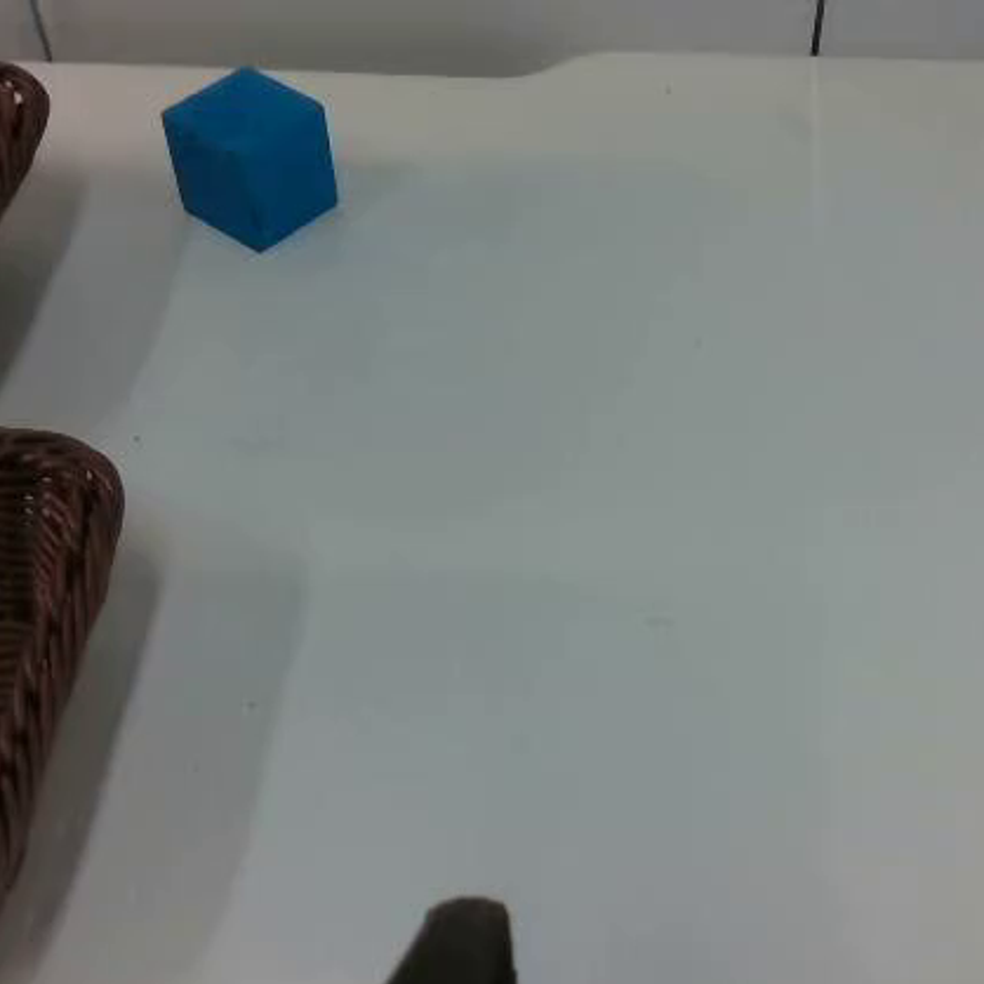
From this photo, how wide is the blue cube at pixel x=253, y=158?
Around 7.3 cm, I'd say.

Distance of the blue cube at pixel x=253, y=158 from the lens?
About 59.5 cm.

